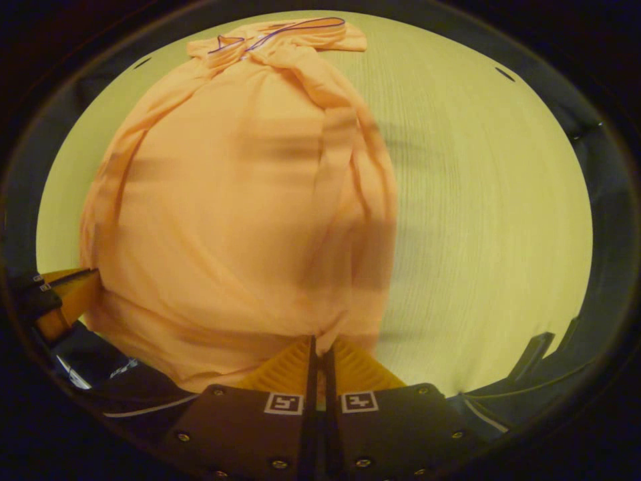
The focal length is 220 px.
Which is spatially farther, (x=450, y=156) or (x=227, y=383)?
(x=450, y=156)

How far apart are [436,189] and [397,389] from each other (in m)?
0.142

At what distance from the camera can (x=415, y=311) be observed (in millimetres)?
129

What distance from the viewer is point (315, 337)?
122mm

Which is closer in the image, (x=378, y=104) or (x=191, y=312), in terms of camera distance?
(x=191, y=312)

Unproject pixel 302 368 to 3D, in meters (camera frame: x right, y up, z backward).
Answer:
(-0.009, -0.073, -0.090)

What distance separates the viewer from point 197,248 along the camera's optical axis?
12.3 centimetres

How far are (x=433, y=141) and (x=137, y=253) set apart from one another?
0.254 m

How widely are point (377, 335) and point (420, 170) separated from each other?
134 millimetres

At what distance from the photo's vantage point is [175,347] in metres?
0.120

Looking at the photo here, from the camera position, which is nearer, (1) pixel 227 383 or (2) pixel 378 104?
(1) pixel 227 383

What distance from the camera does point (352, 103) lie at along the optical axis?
127 millimetres

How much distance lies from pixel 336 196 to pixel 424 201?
0.063 metres

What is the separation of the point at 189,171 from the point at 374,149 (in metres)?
0.131

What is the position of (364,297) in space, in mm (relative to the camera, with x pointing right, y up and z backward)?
(27, -40, -126)

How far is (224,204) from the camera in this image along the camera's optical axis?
0.127m

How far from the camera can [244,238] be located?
12.6 cm

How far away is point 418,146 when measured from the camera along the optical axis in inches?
5.43

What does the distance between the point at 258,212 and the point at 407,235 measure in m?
0.096

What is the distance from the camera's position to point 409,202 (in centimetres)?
13.3

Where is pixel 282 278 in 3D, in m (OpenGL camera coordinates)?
(-0.023, -0.026, -0.125)
